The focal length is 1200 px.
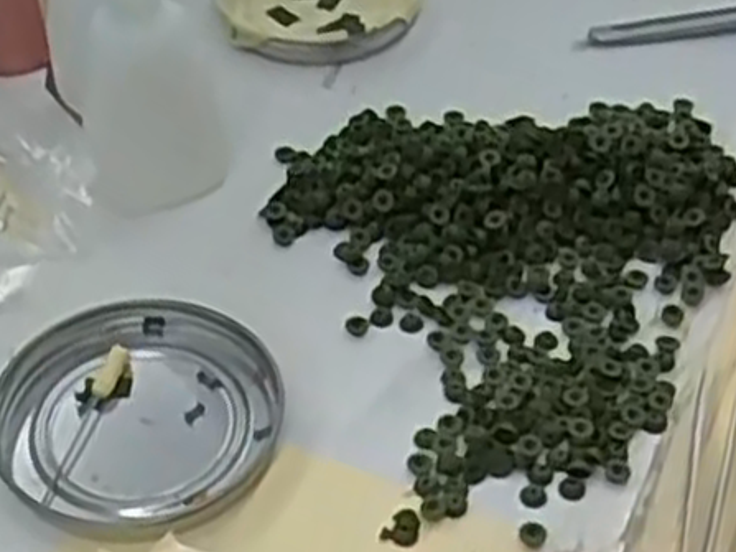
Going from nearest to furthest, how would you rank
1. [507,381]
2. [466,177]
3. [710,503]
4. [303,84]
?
[710,503], [507,381], [466,177], [303,84]

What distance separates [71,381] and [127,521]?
5.2 cm

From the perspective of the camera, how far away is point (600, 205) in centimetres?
39.0

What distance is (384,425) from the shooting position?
33.9 cm

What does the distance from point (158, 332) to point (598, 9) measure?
231 millimetres

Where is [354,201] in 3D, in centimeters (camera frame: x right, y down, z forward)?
(-0.4, -2.4, 39.5)

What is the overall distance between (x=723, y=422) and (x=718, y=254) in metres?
0.07

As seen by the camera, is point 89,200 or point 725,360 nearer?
point 725,360

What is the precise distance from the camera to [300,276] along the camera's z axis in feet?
1.25

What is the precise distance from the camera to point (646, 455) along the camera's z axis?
33.0 cm

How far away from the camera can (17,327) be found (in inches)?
14.23

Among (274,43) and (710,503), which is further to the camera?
(274,43)

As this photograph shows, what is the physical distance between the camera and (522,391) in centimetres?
34.4

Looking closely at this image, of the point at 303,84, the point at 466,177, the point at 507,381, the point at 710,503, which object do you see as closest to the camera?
the point at 710,503

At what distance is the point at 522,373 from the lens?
1.146 ft

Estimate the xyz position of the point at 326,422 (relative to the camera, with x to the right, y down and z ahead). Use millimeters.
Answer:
(-12, 42, 338)

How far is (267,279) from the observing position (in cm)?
38.1

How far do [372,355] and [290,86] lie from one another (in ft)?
0.45

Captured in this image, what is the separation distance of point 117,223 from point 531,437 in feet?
0.51

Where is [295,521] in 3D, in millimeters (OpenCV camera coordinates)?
(-19, 65, 312)

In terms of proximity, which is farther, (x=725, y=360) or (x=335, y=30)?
(x=335, y=30)

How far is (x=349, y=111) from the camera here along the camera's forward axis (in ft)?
1.44

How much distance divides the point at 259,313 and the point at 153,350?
0.03 m
